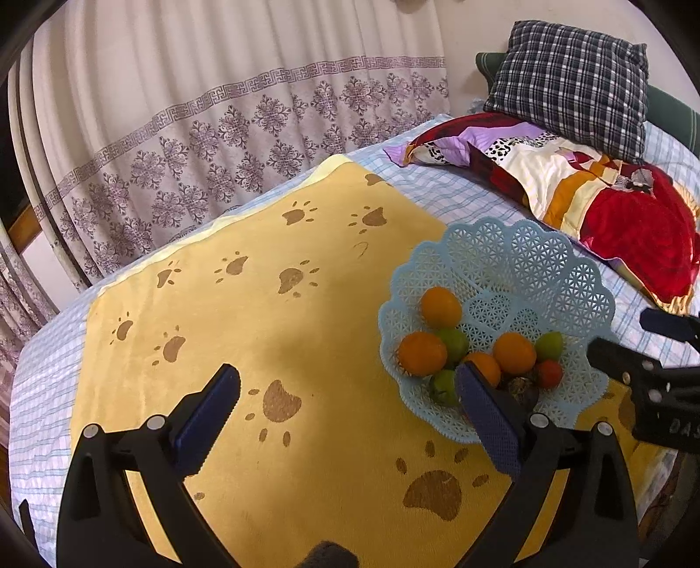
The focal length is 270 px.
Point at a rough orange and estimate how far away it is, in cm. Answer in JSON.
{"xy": [421, 354], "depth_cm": 19.3}
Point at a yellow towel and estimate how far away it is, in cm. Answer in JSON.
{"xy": [319, 454], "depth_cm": 19.1}
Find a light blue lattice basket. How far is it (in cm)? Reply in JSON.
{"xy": [519, 277], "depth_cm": 23.9}
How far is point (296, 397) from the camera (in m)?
0.231
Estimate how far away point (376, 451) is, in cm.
18.3
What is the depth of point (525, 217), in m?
0.335
